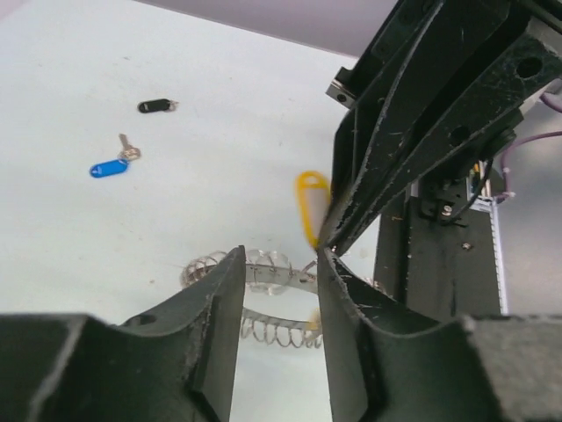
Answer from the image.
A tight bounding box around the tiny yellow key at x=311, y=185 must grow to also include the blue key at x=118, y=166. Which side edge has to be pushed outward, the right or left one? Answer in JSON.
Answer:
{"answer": "left"}
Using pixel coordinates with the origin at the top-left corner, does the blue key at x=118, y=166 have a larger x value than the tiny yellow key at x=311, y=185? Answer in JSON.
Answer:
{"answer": "no"}
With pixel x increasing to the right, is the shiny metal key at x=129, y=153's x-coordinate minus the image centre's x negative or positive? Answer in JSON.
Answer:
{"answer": "negative"}
